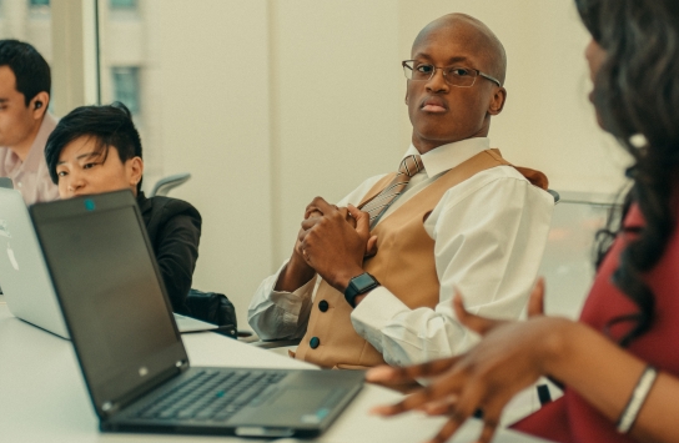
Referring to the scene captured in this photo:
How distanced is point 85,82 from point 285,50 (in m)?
1.35

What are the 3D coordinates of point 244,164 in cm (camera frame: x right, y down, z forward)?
(-40, -24, 372)

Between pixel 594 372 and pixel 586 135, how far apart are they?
2466mm

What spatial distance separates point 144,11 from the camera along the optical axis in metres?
4.50

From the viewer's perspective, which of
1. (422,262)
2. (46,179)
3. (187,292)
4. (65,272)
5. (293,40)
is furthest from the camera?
(293,40)

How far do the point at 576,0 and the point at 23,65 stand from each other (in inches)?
106

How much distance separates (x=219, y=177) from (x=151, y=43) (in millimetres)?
1147

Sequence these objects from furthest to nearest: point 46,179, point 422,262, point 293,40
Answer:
point 293,40, point 46,179, point 422,262

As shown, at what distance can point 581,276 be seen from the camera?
3168mm

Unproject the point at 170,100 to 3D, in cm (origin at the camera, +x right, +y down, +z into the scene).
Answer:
(-70, -50, 369)

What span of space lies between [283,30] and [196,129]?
1.80 feet

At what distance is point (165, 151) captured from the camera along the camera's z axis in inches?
148

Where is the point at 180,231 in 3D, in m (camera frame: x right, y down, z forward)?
(-0.45, 0.03, 2.53)

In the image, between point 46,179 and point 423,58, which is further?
point 46,179

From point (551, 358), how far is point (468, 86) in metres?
1.33

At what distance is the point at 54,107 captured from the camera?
451cm

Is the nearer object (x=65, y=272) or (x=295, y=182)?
(x=65, y=272)

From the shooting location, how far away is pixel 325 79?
3710 mm

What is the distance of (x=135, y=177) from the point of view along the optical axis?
102 inches

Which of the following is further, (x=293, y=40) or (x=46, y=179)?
(x=293, y=40)

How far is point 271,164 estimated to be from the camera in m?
3.75

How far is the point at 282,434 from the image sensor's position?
1051mm

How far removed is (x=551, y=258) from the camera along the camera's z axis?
333 cm
